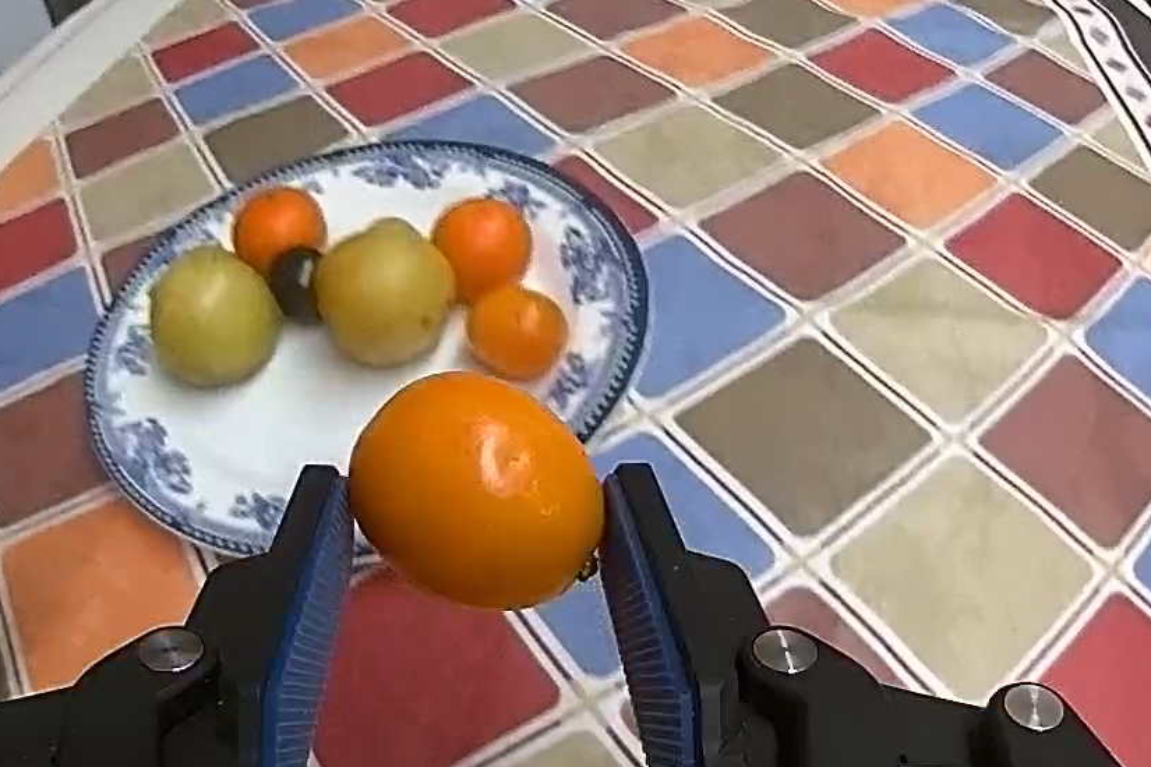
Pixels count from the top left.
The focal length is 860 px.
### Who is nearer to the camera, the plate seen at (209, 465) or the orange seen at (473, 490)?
orange

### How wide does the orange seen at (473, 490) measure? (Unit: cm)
3.6

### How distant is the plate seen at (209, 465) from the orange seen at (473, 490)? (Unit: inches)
7.7

